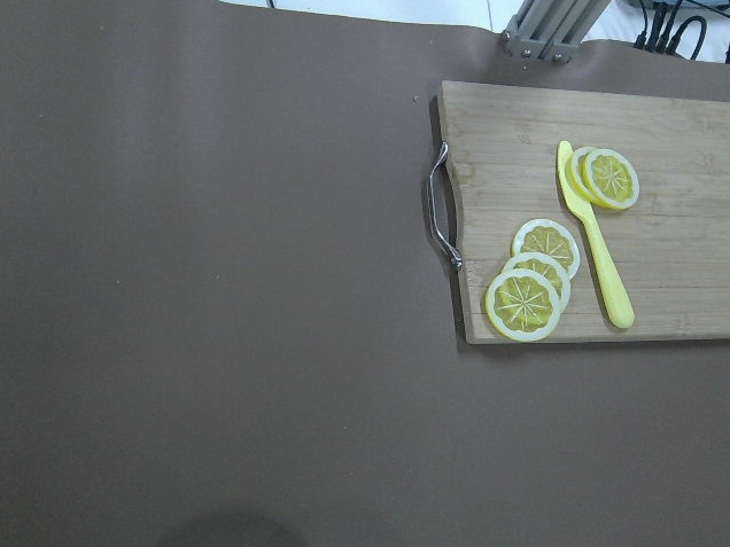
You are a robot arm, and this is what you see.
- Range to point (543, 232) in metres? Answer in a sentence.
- I'd say 0.44 m.
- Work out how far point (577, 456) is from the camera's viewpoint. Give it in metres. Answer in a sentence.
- The camera is 0.40 m from point (577, 456).
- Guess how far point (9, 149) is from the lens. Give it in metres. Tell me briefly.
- 0.40 m or so.
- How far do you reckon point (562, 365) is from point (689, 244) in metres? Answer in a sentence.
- I get 0.17 m.
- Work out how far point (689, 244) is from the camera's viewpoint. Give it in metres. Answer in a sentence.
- I'd say 0.47 m.
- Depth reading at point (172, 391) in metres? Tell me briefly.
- Close to 0.37 m.
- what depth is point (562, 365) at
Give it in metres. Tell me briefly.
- Roughly 0.43 m from the viewpoint.
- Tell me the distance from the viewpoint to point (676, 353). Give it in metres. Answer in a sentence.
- Point (676, 353) sits about 0.45 m away.
